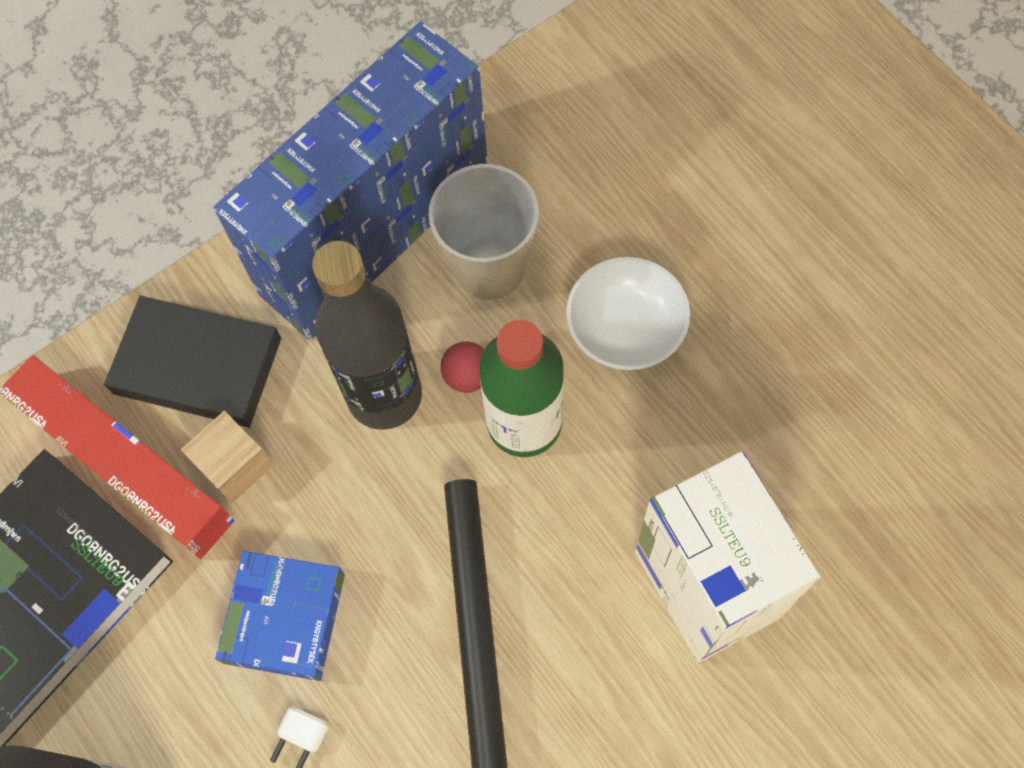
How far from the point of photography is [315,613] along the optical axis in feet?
2.925

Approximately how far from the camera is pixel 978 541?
36.38 inches

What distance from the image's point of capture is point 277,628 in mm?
889

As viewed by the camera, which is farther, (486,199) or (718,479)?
(486,199)

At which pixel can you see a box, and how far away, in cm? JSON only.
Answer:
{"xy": [193, 360], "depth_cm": 96.8}

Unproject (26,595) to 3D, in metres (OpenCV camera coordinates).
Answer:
(-0.352, 0.154, 0.907)

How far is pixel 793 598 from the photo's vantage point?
810mm

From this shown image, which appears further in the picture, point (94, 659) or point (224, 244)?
point (224, 244)

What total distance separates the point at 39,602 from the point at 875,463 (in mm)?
627

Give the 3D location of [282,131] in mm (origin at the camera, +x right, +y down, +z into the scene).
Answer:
(-326, -359, 1775)

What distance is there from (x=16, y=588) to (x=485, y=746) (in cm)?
36.0

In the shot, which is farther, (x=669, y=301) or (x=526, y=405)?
(x=669, y=301)

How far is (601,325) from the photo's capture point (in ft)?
3.247

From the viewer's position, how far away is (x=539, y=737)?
0.884 m

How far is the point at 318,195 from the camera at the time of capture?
2.862ft

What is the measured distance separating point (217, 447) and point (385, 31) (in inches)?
42.06

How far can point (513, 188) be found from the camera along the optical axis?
0.951 m

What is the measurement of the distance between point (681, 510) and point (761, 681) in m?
0.187
